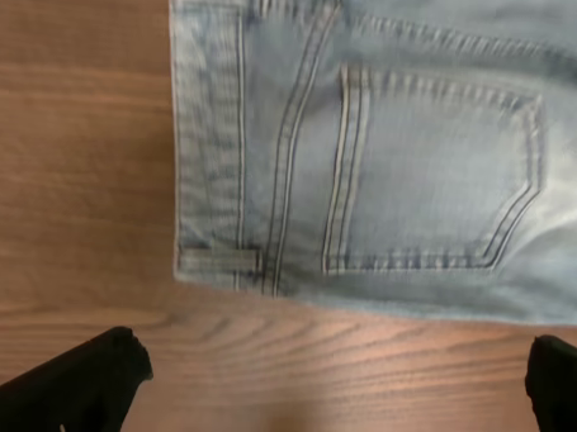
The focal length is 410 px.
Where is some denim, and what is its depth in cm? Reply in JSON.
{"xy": [458, 134], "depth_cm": 26.2}
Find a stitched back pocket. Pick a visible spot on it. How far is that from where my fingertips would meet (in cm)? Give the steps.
Where the fingertips would meet: at (330, 350), depth ≈ 9.5 cm
Stitched back pocket: at (439, 174), depth ≈ 26.8 cm
Forward = object depth − fingertip depth = 26.8 − 9.5 = 17.3 cm
Right of the fingertips ≈ 6.9 cm
Down from the fingertips ≈ -5.4 cm
Total distance = √(forward² + right² + down²) = √(17.3² + 6.9² + (-5.4)²) = 19.4 cm
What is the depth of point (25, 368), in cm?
30.0
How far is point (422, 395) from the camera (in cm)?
32.0
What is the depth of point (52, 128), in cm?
25.2
